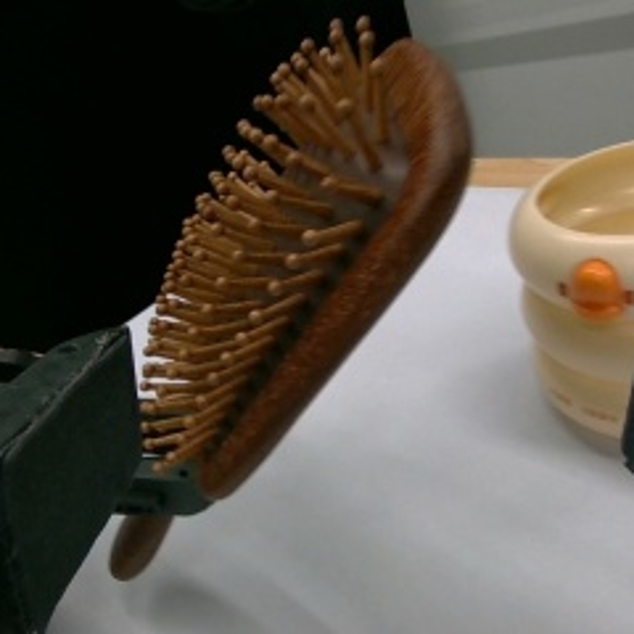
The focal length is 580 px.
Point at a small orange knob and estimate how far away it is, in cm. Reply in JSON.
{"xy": [595, 286], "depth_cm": 19.5}
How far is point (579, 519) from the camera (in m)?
0.22
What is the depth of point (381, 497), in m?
0.26
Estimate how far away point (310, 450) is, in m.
0.31
